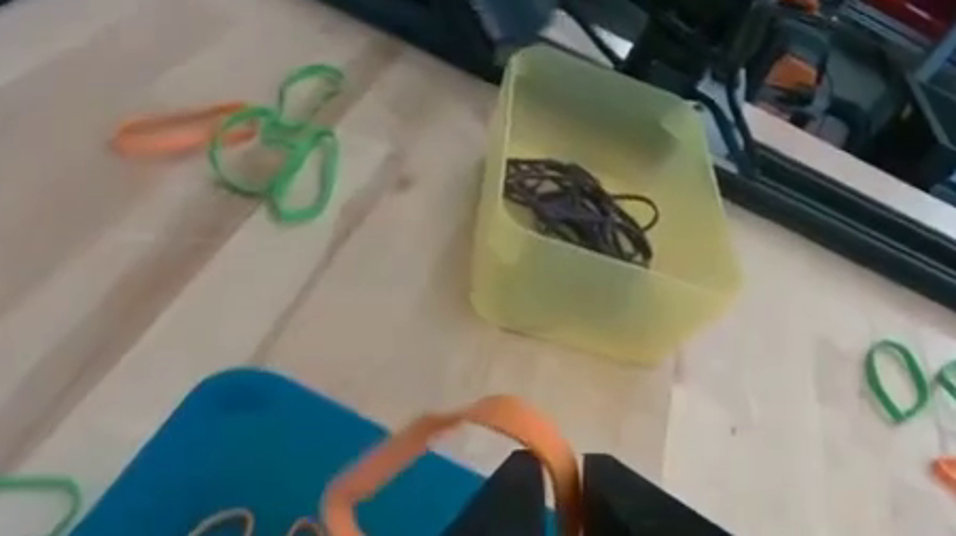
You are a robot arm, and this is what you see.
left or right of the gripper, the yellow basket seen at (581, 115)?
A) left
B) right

B

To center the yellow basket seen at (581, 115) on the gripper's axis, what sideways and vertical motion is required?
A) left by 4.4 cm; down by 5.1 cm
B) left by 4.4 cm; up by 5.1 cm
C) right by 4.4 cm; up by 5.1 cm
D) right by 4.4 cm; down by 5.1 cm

C

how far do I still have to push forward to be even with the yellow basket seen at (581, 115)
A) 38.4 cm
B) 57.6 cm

A

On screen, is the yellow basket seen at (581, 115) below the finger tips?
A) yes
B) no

B

